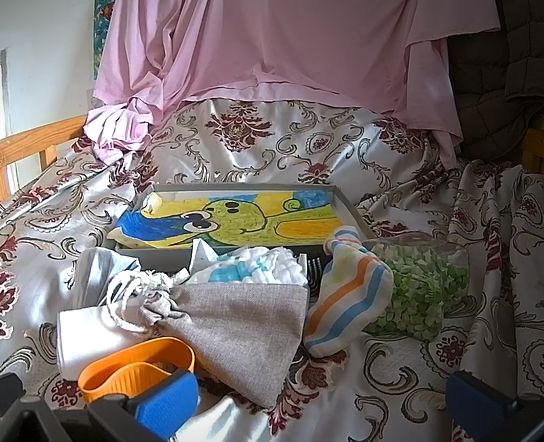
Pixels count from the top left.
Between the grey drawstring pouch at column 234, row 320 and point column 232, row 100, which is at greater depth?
Point column 232, row 100.
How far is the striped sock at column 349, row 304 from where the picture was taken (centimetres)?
About 35.5 centimetres from the camera.
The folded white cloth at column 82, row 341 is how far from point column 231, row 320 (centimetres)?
I get 13.8 centimetres.
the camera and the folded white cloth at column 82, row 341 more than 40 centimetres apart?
No
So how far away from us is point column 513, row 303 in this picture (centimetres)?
Depth: 36.5 centimetres.
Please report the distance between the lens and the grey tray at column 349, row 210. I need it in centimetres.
About 65.6 centimetres from the camera.
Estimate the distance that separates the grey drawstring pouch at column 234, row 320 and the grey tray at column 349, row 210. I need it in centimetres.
That's roughly 38.4 centimetres.
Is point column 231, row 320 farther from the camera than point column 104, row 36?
No
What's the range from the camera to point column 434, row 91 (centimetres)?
Approximately 85.0 centimetres.
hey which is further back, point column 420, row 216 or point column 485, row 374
I'd go with point column 420, row 216.
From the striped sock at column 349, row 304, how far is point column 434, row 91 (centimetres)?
71.0 centimetres or so.
